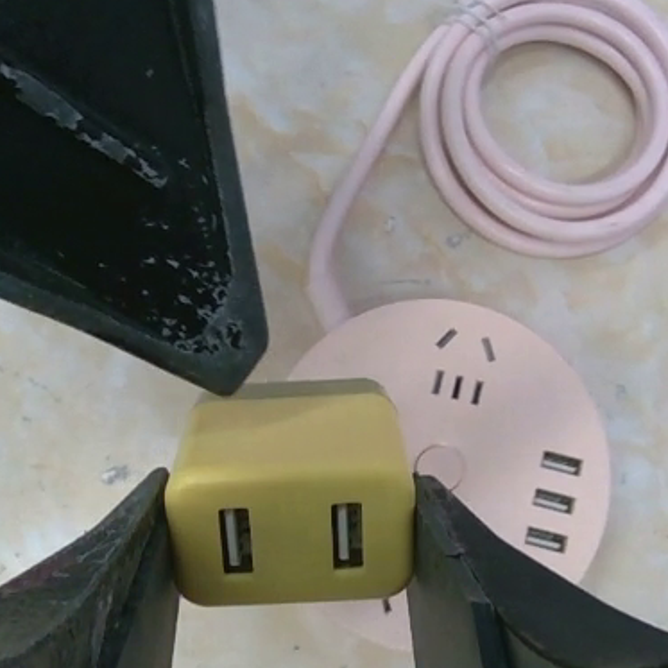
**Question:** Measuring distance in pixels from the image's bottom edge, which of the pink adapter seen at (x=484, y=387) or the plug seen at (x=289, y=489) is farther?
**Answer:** The pink adapter.

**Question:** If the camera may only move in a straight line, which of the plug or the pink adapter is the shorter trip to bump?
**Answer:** The plug.

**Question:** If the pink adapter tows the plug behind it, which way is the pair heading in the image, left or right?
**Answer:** Right.

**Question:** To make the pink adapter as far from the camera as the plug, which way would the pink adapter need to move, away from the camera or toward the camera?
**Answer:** Toward the camera.

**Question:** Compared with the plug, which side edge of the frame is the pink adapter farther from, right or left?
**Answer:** Left.

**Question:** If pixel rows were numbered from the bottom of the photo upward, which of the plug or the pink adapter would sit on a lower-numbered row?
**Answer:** The plug.

